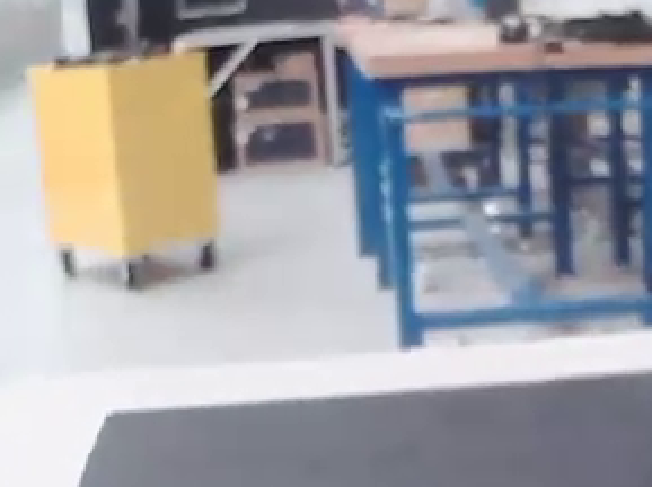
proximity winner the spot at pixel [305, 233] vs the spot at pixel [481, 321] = spot at pixel [481, 321]
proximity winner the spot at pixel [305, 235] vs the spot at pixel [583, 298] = spot at pixel [583, 298]
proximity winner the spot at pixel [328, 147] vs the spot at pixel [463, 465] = spot at pixel [463, 465]
